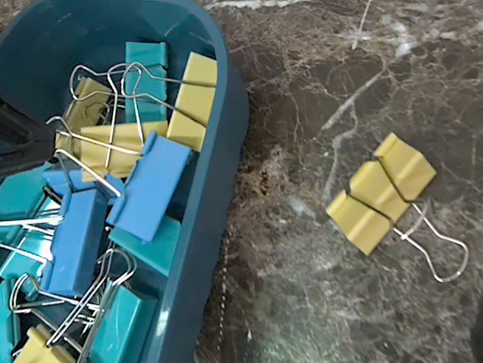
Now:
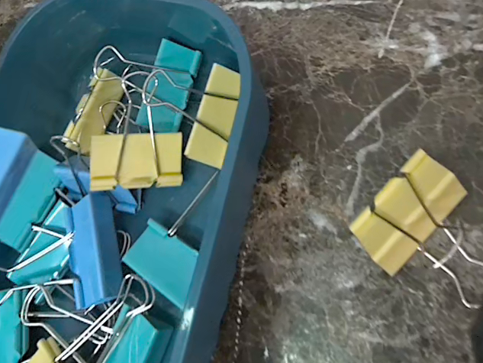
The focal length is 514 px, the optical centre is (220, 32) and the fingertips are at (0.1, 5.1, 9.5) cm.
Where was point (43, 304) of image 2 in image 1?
[32, 292]
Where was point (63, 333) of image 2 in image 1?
[53, 317]
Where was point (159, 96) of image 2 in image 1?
[142, 89]
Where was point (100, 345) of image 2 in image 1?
[88, 325]
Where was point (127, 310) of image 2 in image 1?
[111, 283]
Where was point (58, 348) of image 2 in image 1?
[49, 333]
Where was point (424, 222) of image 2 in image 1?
[395, 200]
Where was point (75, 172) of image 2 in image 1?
[66, 172]
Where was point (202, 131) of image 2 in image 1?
[181, 118]
